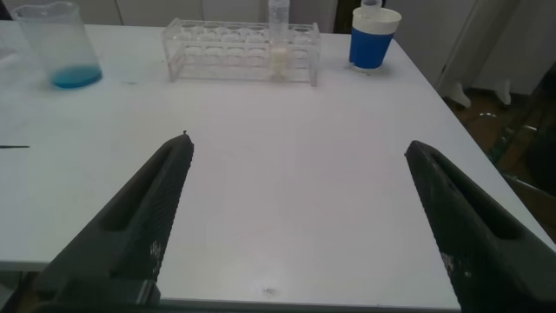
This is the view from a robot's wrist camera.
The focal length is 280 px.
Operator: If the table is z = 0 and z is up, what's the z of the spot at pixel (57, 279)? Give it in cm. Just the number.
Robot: 16.3
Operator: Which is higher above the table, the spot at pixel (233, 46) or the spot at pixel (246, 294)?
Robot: spot at pixel (233, 46)
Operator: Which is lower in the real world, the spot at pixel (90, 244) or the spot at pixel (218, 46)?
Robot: spot at pixel (218, 46)
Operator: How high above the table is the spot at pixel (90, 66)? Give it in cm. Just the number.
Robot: 2.6
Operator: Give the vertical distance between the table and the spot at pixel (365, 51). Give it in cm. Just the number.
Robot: 3.8
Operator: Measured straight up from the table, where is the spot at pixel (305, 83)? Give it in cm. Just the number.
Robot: 0.0
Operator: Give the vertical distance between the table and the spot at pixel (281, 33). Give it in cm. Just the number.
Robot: 7.1
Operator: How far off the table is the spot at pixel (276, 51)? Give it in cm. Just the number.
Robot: 5.0
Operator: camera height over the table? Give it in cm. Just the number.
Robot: 22.4
